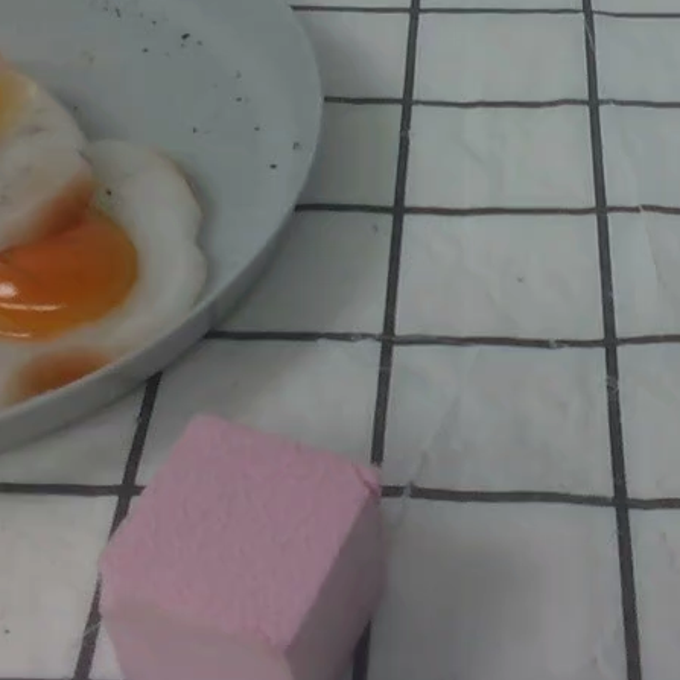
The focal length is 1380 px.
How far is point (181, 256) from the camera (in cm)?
30.5
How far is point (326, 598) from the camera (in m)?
0.217
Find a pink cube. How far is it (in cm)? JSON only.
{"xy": [244, 554], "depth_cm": 21.8}
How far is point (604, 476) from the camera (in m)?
0.269
